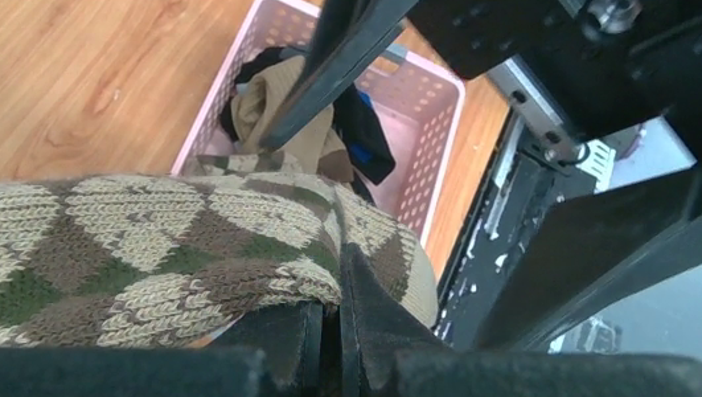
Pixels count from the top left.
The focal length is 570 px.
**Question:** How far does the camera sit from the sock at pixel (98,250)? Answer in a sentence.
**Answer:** The camera sees the sock at pixel (98,250) at a depth of 10.0 centimetres.

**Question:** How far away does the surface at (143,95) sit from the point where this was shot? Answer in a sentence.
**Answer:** Looking through the camera, the surface at (143,95) is about 52.2 centimetres away.

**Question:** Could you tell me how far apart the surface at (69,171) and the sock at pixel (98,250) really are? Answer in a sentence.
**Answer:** The direct distance between the surface at (69,171) and the sock at pixel (98,250) works out to 43.3 centimetres.

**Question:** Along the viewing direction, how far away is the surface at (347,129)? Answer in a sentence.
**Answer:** The camera is separated from the surface at (347,129) by 52.4 centimetres.

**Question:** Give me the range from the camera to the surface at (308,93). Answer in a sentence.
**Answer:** The z-distance from the camera to the surface at (308,93) is 14.2 centimetres.

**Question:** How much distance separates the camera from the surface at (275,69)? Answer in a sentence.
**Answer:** The surface at (275,69) is at a depth of 48.2 centimetres.

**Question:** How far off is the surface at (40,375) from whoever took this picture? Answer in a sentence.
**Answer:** The surface at (40,375) lies at roughly 3.3 centimetres from the camera.

